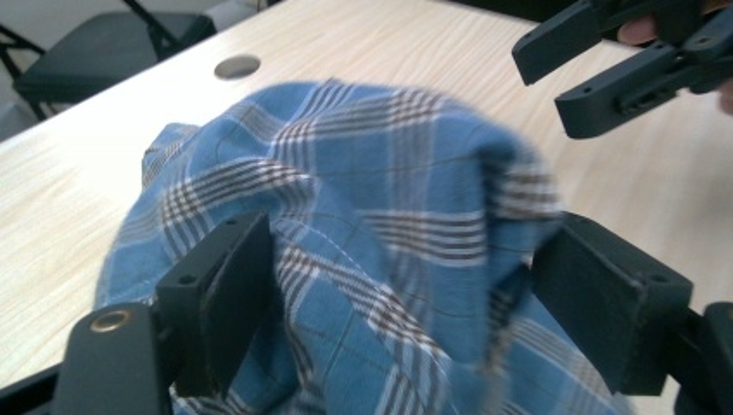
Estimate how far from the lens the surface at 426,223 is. Roughly 8.9 cm
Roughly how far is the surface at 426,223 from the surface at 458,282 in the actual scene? Roughly 1.5 cm
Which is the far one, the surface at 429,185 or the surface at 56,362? The surface at 56,362
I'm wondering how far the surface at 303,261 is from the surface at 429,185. Roughly 3.5 cm
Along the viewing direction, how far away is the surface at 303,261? Roughly 9.0 cm
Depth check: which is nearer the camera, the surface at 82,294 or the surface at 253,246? The surface at 253,246
